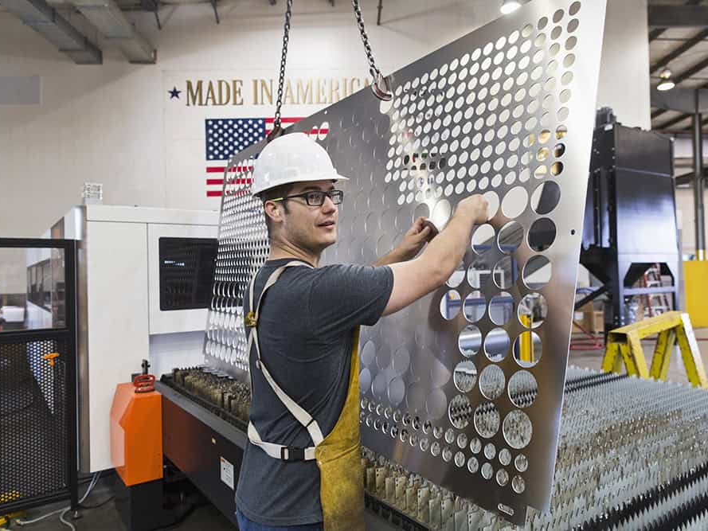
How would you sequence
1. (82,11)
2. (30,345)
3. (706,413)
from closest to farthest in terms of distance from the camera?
(706,413) → (30,345) → (82,11)

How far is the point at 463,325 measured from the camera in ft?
4.05

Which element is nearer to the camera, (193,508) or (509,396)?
(509,396)

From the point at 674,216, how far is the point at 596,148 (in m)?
0.74

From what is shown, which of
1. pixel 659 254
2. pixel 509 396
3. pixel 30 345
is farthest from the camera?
pixel 659 254

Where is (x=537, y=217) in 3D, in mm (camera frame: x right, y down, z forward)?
(402, -104, 1051)

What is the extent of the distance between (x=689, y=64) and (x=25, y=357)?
43.6ft

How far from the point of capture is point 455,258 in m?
1.08

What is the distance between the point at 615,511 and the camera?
1048 millimetres

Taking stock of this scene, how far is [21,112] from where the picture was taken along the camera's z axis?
273 inches

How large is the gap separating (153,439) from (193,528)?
605 mm

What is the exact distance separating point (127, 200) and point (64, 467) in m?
4.85

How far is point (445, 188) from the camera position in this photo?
1.33 metres

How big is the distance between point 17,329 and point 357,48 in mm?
5773

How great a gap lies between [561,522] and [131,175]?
7.15 metres

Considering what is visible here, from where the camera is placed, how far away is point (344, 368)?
3.88ft

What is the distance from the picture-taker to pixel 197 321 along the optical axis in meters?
3.27

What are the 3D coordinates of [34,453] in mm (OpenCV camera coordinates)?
(-1802, 1062, 2797)

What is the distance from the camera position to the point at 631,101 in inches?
302

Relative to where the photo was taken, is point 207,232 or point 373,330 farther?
point 207,232

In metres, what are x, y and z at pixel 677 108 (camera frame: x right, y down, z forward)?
(7.86, -3.81, 11.59)

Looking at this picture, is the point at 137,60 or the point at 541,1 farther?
the point at 137,60

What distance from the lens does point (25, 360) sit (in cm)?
274
